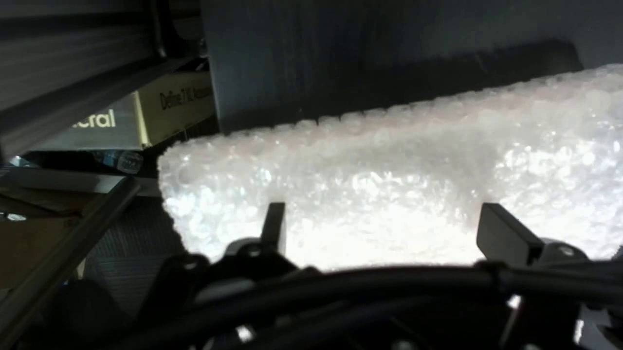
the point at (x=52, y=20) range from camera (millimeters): 138
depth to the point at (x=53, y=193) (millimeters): 905
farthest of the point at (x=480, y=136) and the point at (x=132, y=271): point at (x=132, y=271)
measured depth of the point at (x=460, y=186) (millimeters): 167
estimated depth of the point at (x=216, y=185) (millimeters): 165
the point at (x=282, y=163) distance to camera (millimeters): 162
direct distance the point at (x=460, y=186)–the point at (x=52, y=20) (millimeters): 183
